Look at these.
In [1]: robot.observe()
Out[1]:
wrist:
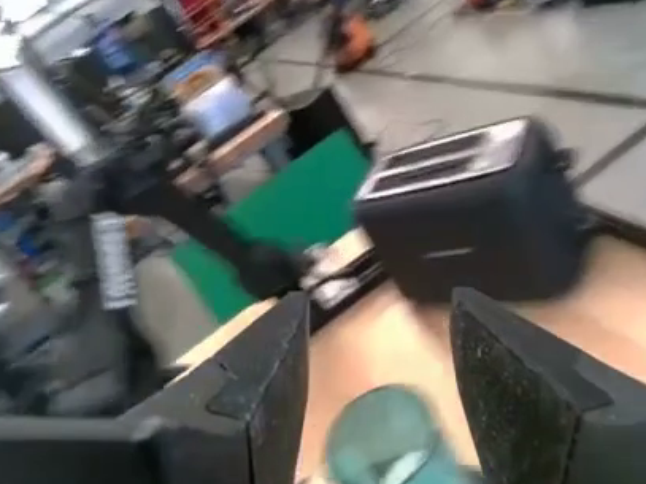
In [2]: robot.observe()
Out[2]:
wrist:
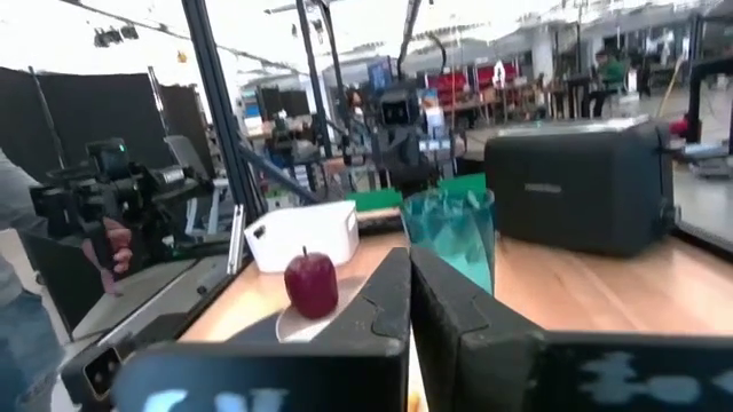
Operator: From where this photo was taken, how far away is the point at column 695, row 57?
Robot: The scene depth at the point at column 695, row 57 is 10.8 feet.
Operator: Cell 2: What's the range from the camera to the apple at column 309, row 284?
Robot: Looking through the camera, the apple at column 309, row 284 is about 1.5 feet away.
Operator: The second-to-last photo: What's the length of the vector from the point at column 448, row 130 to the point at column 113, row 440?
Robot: The real-world distance between the point at column 448, row 130 and the point at column 113, row 440 is approximately 10.3 feet.
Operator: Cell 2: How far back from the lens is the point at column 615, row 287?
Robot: Seen from the camera, the point at column 615, row 287 lies at a depth of 1.5 feet.
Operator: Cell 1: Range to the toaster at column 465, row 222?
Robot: The camera is separated from the toaster at column 465, row 222 by 1.8 feet.
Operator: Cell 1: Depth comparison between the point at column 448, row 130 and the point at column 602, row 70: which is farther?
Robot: Measured from the camera, the farther of the point at column 448, row 130 and the point at column 602, row 70 is the point at column 448, row 130.
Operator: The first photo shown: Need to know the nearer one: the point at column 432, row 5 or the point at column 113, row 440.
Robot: Between the point at column 432, row 5 and the point at column 113, row 440, the one that comes first in depth is the point at column 113, row 440.
